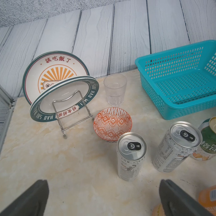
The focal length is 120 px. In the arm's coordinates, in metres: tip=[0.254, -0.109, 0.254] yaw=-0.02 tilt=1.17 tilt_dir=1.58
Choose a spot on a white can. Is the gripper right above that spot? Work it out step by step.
White can: pixel (130, 155)
Where the gripper would land: (109, 209)
Error right in the image ≈ 0.045 m
Error up in the image ≈ 0.062 m
Image right, in the arm's axes = (cos(yaw), sin(yaw)) = (cos(-0.02), sin(-0.02)) = (1.000, -0.020)
Image up, in the arm's axes = (-sin(yaw), cos(yaw)) = (0.020, 1.000)
Move = error right × image right + error up × image up = 0.045 × (1.000, -0.020) + 0.062 × (0.020, 1.000) = (0.046, 0.061) m
New position = tip + move = (0.254, -0.109) + (0.046, 0.061) = (0.300, -0.048) m
Distance to move = √(0.046² + 0.061²) = 0.076 m
Lined up (within 0.02 m)? 0.076 ≥ 0.02, so no
